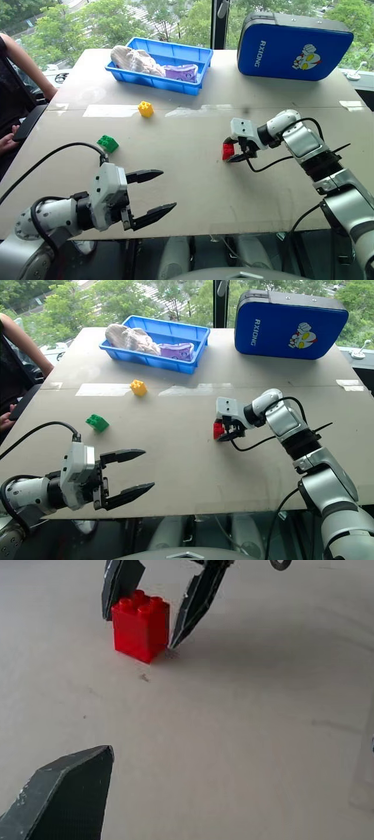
### Give me the depth of the red cube @ (140,626). (Unit: cm)
Approximately 26.9 cm

### How far back from the lens is point (349,623)? (Unit: cm)
Approximately 32.7 cm

### Need depth of point (170,834) from the camera. (Unit: cm)
Approximately 18.4 cm

### Based on this photo, what's the distance between the red cube @ (140,626) and point (269,801)? (Unit: cm)
Approximately 15.0 cm

### camera to point (269,801) distance pls
(Unit: cm)
Approximately 19.8 cm

### At what distance from the camera does point (38,800) appear? (Unit: cm)
Approximately 6.8 cm

### distance camera point (221,688)
(Unit: cm)
Approximately 26.5 cm

### What's the depth to point (355,647)? (Unit: cm)
Approximately 30.3 cm

